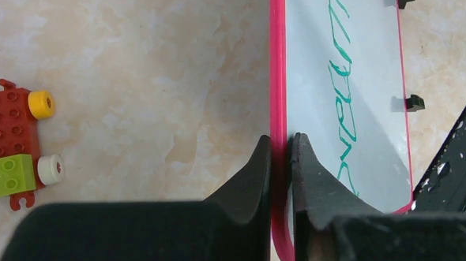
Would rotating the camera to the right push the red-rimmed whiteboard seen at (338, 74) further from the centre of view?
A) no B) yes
A
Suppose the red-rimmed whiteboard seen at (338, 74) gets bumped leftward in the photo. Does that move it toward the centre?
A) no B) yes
B
